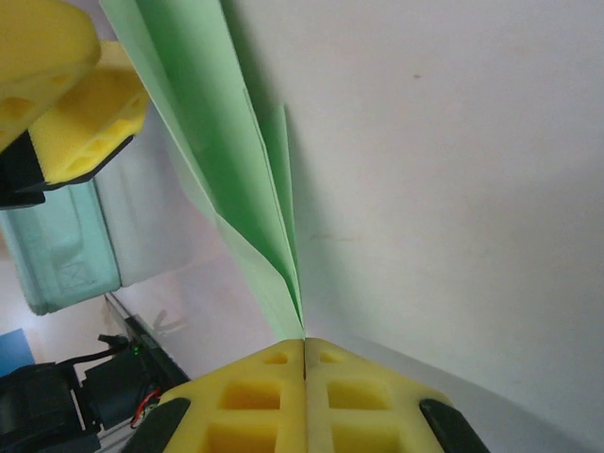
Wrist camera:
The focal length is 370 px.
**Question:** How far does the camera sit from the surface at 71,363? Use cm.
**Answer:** 37.0 cm.

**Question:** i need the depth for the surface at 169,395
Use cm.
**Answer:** 6.5 cm.

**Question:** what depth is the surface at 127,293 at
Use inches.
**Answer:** 17.8 in.

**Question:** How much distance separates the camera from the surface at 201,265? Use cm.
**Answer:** 20.2 cm.

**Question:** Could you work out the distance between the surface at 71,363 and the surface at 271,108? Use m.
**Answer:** 0.383 m.

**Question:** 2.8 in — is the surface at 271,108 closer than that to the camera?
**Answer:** No.

